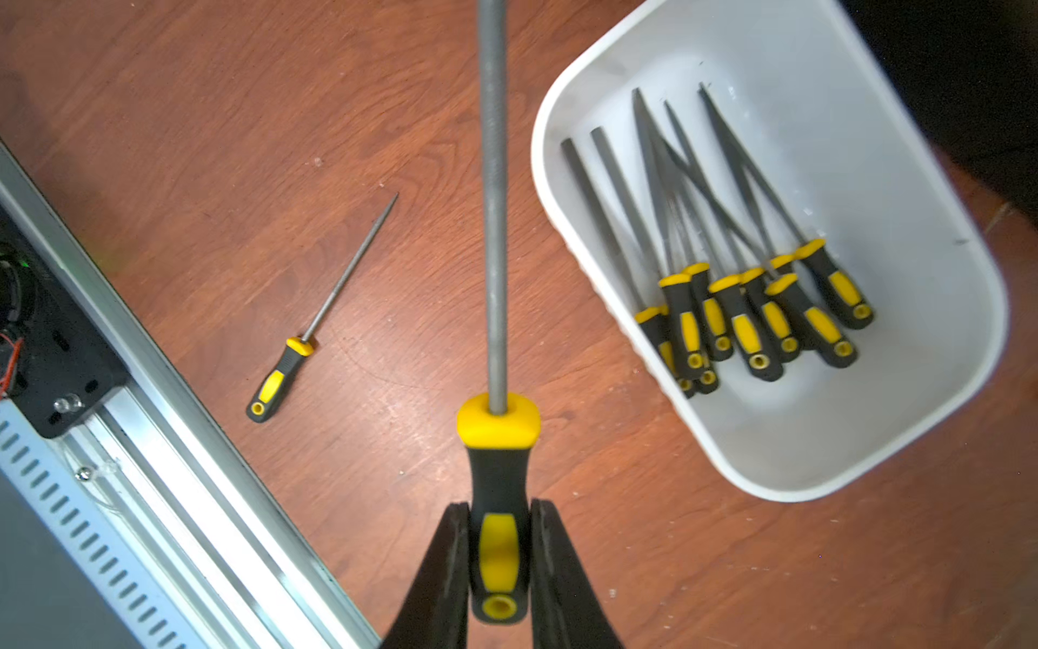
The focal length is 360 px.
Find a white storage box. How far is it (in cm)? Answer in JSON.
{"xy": [794, 436], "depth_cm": 22.7}
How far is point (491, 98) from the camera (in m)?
0.062
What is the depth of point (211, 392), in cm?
25.6
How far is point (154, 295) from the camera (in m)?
0.250
